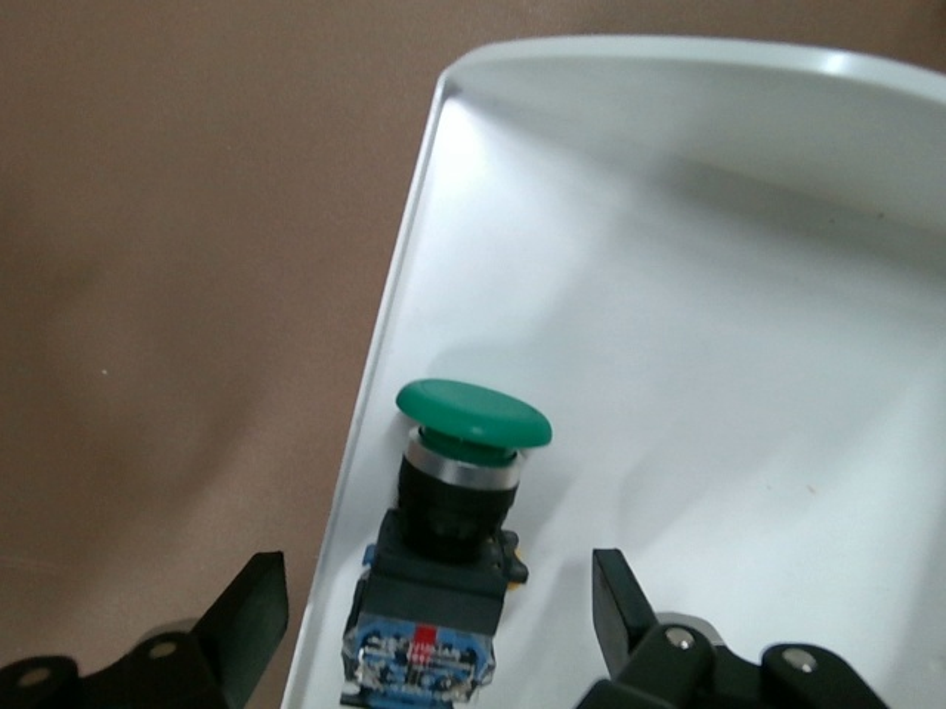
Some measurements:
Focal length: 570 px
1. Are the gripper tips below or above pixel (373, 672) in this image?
In the image, the gripper tips are above pixel (373, 672).
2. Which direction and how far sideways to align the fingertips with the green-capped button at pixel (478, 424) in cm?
Something like 1.1 centimeters to the right.
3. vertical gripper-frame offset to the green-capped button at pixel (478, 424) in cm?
Moving 4.7 centimeters up aligns it.
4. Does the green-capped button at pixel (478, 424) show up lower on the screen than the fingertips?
No.
